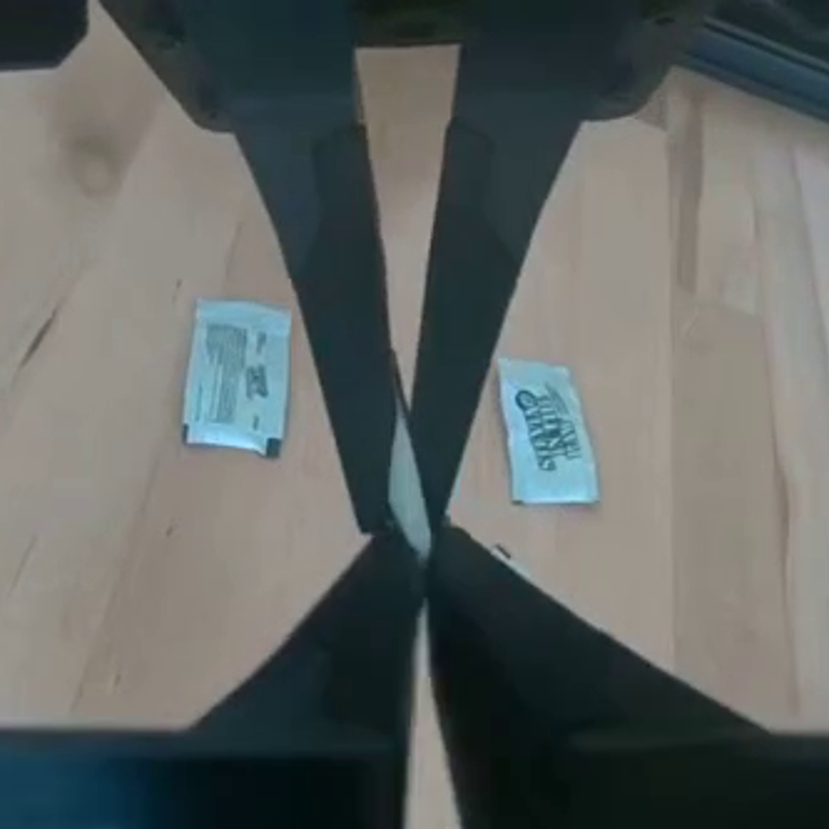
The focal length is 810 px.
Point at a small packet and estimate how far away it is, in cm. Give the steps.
Pixel: (235, 397)
Edges: (188, 374), (288, 381)
Apparent span = √((288 - 188)² + (381 - 374)²) = 100 px
True span ≈ 3.5 cm
Distance = focal length × true span / apparent span = 810 × 3.5 / 100 = 28.4 cm
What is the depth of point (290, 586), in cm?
25.8
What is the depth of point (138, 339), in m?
0.286
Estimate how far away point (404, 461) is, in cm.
10.7
